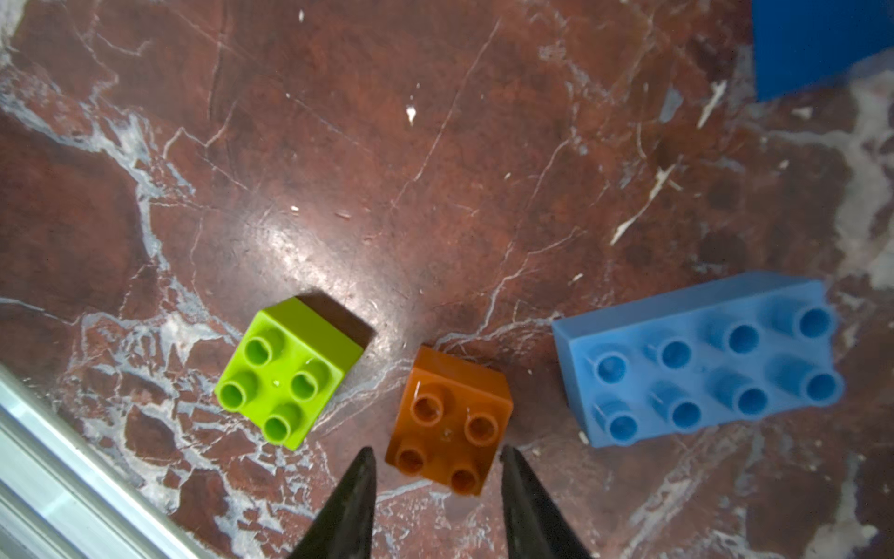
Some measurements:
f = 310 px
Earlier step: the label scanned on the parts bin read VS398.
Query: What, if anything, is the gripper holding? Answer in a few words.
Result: Nothing, it is not holding anything
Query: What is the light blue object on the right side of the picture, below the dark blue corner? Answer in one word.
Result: Brick
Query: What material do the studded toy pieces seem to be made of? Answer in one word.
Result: Plastic
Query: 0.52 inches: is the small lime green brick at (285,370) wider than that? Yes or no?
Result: yes
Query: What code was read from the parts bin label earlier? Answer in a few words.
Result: VS398
